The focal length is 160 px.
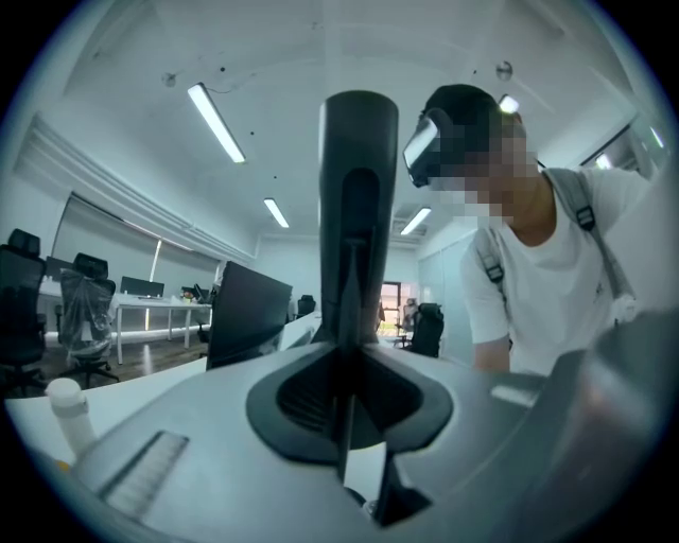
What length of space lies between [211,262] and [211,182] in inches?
75.92

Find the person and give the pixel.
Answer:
[552,276]

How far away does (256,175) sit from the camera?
280.9 cm

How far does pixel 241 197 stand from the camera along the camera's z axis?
3.411m

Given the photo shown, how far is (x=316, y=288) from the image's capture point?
15.491 ft

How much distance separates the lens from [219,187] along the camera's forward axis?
292.3 centimetres

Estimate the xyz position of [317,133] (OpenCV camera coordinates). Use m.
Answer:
(-0.377, -2.121, 2.006)

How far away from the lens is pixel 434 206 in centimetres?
370.7

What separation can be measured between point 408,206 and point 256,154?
3.713 m

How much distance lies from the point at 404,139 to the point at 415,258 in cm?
375.5

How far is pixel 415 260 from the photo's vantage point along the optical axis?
5107 mm

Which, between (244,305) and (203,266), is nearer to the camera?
(244,305)

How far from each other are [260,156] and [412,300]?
4722 millimetres

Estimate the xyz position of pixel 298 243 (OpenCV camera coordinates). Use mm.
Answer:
(-1360, -851, 4862)

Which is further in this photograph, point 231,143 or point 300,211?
point 300,211

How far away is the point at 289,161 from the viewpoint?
8.374 feet

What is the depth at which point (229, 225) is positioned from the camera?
11.636 ft

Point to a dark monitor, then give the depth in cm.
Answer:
[250,307], 44.1 cm

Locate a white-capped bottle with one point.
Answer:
(67, 408)

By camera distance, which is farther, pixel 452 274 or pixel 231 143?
pixel 452 274
